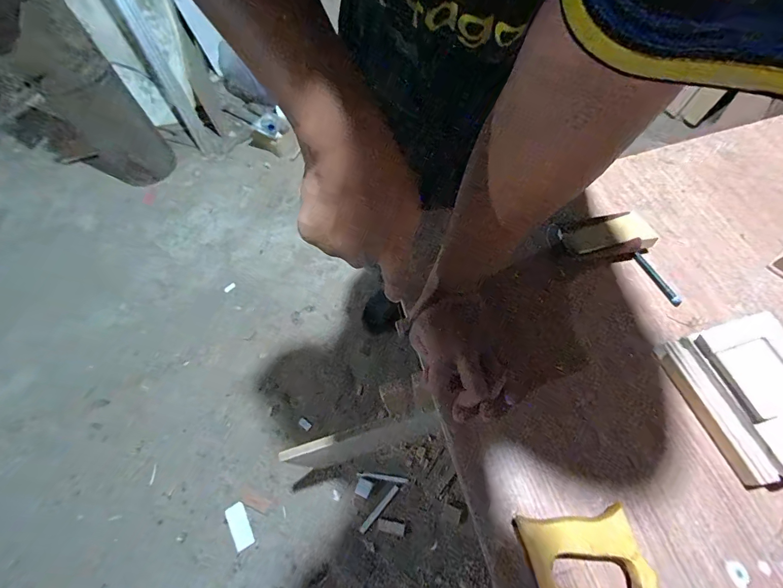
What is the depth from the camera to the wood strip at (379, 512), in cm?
101.5
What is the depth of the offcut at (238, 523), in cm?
101.7
